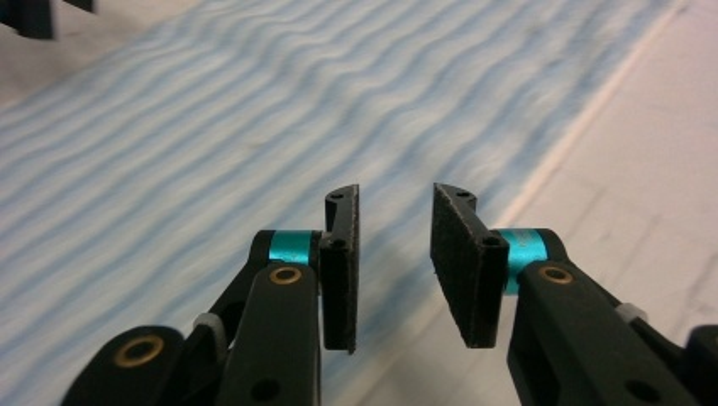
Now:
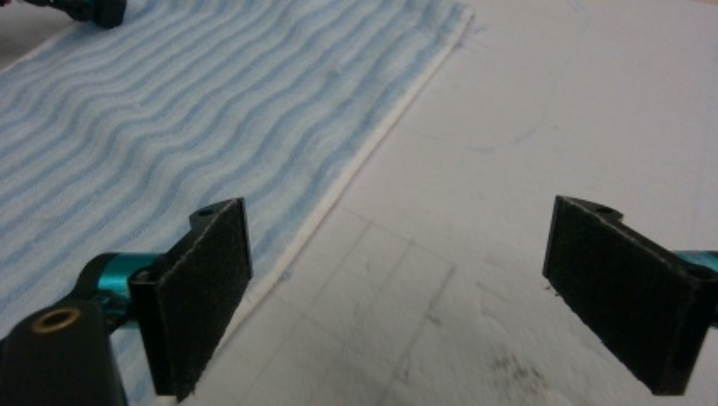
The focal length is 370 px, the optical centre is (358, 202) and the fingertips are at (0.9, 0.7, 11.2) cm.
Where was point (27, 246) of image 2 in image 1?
[238, 168]
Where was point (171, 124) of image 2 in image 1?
[364, 66]
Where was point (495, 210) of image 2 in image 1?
out of view
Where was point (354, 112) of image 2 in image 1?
[568, 72]
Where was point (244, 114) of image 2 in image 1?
[444, 62]
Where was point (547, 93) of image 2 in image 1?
out of view
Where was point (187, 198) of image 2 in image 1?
[394, 139]
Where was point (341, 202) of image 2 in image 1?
[568, 164]
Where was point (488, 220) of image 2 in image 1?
out of view
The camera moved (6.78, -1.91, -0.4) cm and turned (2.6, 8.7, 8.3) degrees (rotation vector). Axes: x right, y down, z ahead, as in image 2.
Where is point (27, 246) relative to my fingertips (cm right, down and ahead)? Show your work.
Match in image 1: (238, 168)
Lens distortion: small
With the camera's turn undone = (238, 168) rotated by (-2.6, -8.7, -8.3) degrees = (170, 206)
Disparity in x = 170 - 27 = 143 px
Pixels from centre = 170 - 358 = -188 px
Depth = (focal length * move right - pixels from centre * move ahead) / disparity = (370 * 6.78 - (-188) * (-0.4)) / 143 = (2508.6 - 75.2) / 143 = 2433.4 / 143 = 17.0 cm
Right of the camera ~ -15.4 cm
Down from the camera ~ 2.0 cm
Offset = (right, down, depth) - fingertips = (-15.4, 2.0, 17.0) - (0.9, 0.7, 11.2) = (-16.3, 1.3, 5.8) cm
If I closed now, would that point be between the fingertips? no
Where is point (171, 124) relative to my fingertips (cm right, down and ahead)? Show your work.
Match in image 1: (364, 66)
Lens distortion: small
With the camera's turn undone = (364, 66) rotated by (-2.6, -8.7, -8.3) degrees = (289, 88)
Disparity in x = 289 - 171 = 118 px
Pixels from centre = 289 - 358 = -69 px
Depth = (focal length * move right - pixels from centre * move ahead) / disparity = (370 * 6.78 - (-69) * (-0.4)) / 118 = (2508.6 - 27.6) / 118 = 2481 / 118 = 21.0 cm
Right of the camera = (x - centre x) * depth / focal length = (171 - 358) * 21.0 / 370 = -10.6 cm
Down from the camera = (y - centre y) * depth / focal length = (124 - 202) * 21.0 / 370 = -4.4 cm
Offset = (right, down, depth) - fingertips = (-10.6, -4.4, 21.0) - (0.9, 0.7, 11.2) = (-11.5, -5.1, 9.8) cm
If I closed now, would that point be between the fingertips? no
